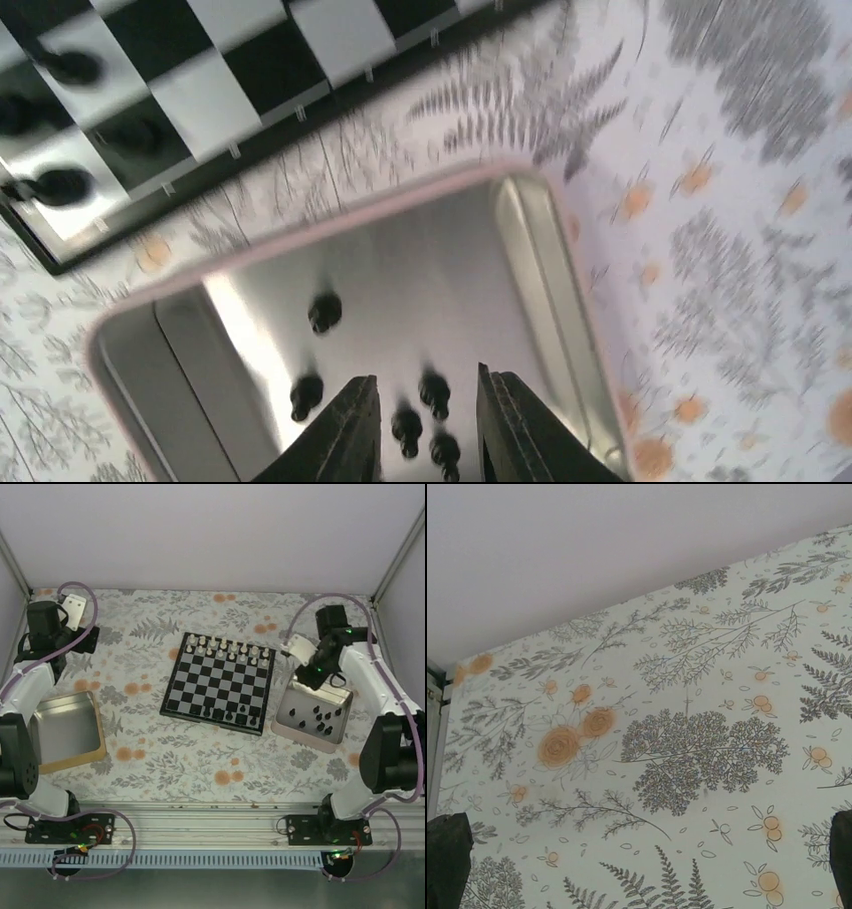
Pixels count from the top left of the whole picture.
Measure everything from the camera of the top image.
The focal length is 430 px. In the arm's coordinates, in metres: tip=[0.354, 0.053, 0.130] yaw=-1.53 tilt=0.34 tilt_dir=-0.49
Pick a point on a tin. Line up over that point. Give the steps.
Tin: pixel (382, 251)
Spot straight below the gripper: (397, 279)
Offset right in the image ≈ -0.007 m
Offset up in the image ≈ 0.013 m
Image right, in the arm's axes = (cos(yaw), sin(yaw)) = (cos(-1.53), sin(-1.53)) = (0.041, -0.999)
Image up, in the arm's axes = (-sin(yaw), cos(yaw)) = (0.999, 0.041)
Move = offset right * image right + offset up * image up = -0.007 * (0.041, -0.999) + 0.013 * (0.999, 0.041) = (0.013, 0.008) m
New position = tip + move = (0.354, 0.053) + (0.013, 0.008) = (0.367, 0.061) m
Length of the move = sqrt(0.013^2 + 0.008^2) = 0.015 m
Lined up before moving (within 0.02 m)? 0.015 < 0.02, so yes
